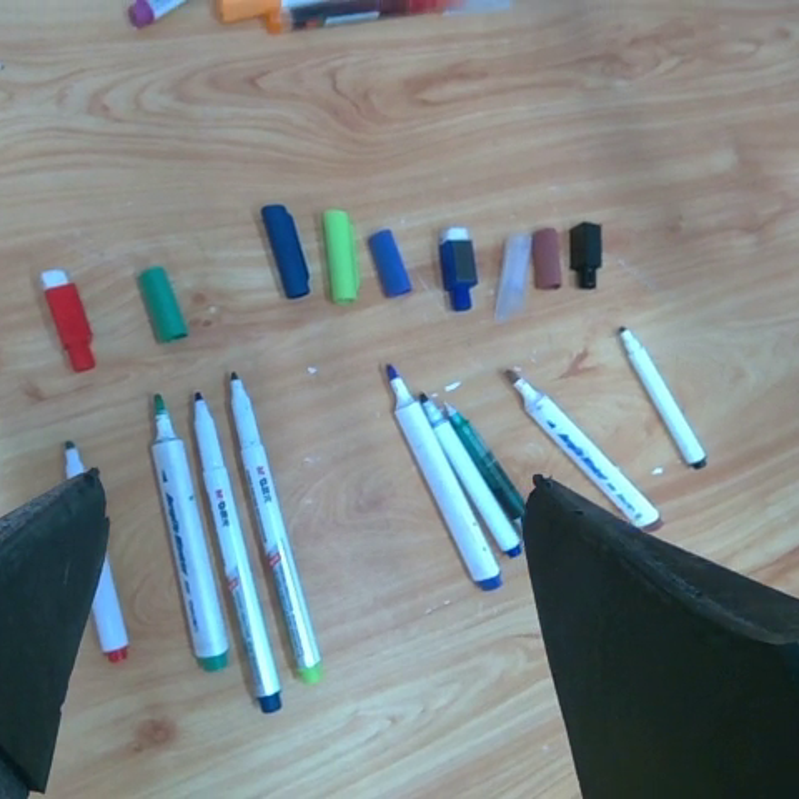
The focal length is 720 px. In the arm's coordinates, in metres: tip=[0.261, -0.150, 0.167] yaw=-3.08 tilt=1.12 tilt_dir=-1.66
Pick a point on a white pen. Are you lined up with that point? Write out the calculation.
White pen: pixel (640, 358)
Spot straight below the gripper: (204, 521)
Error right in the image ≈ 0.224 m
Error up in the image ≈ 0.089 m
Image right, in the arm's axes = (cos(yaw), sin(yaw)) = (cos(-3.08), sin(-3.08)) = (-0.998, -0.062)
Image up, in the arm's axes = (-sin(yaw), cos(yaw)) = (0.062, -0.998)
Move = error right × image right + error up × image up = 0.224 × (-0.998, -0.062) + 0.089 × (0.062, -0.998) = (-0.218, -0.103) m
New position = tip + move = (0.261, -0.150) + (-0.218, -0.103) = (0.043, -0.253) m
Length of the move = √((-0.218)² + (-0.103)²) = 0.241 m
Lined up (within 0.02 m)? 0.241 ≥ 0.02, so no
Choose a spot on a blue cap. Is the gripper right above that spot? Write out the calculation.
Blue cap: pixel (395, 282)
Spot straight below the gripper: (204, 521)
Error right in the image ≈ 0.083 m
Error up in the image ≈ 0.112 m
Image right, in the arm's axes = (cos(yaw), sin(yaw)) = (cos(-3.08), sin(-3.08)) = (-0.998, -0.062)
Image up, in the arm's axes = (-sin(yaw), cos(yaw)) = (0.062, -0.998)
Move = error right × image right + error up × image up = 0.083 × (-0.998, -0.062) + 0.112 × (0.062, -0.998) = (-0.076, -0.117) m
New position = tip + move = (0.261, -0.150) + (-0.076, -0.117) = (0.185, -0.267) m
Length of the move = √((-0.076)² + (-0.117)²) = 0.140 m
Lined up (within 0.02 m)? 0.140 ≥ 0.02, so no
